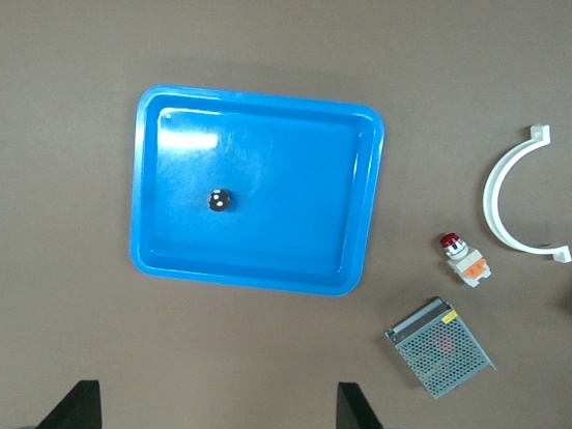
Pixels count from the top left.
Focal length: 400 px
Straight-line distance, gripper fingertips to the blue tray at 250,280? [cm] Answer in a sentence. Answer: The separation between the fingertips and the blue tray at 250,280 measures 41.7 cm.
